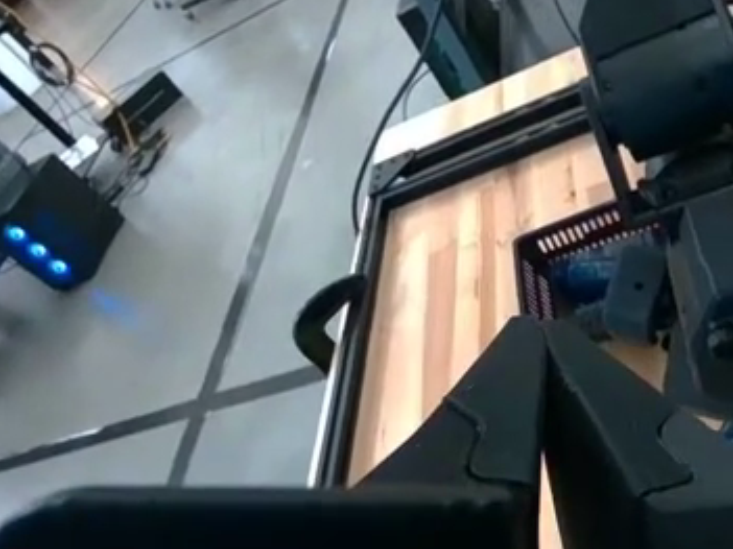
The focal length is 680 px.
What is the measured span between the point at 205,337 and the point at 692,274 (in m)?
2.554

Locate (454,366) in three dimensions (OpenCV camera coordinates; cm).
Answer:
(8.1, 8.3, 61.1)

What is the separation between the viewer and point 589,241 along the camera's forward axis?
56.8cm

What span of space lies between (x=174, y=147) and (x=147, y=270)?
4.149 feet

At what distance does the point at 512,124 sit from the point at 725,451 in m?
0.763

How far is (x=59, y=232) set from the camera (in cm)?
363.9

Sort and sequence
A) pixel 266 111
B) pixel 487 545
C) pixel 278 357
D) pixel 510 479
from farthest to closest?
1. pixel 266 111
2. pixel 278 357
3. pixel 510 479
4. pixel 487 545

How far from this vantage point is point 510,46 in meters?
2.522

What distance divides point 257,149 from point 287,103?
395 millimetres

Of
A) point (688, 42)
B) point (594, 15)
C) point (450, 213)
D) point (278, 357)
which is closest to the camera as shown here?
point (688, 42)

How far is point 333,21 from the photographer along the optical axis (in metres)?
4.417

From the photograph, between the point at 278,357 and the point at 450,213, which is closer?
the point at 450,213

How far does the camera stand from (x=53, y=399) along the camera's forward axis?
3046 mm

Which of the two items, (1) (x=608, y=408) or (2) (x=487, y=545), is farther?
(1) (x=608, y=408)

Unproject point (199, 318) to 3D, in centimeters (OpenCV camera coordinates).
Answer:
(-64.6, 17.0, 283.5)

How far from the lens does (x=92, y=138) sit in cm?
481.2

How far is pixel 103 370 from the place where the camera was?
2.977 metres

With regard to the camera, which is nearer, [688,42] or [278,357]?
[688,42]

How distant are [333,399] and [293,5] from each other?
4.948m

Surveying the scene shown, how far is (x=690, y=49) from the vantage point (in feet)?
0.845

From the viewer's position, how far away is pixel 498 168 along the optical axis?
2.532 feet

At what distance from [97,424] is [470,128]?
2.306 meters

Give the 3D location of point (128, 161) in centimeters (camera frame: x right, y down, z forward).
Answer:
(-153.6, -74.9, 471.0)
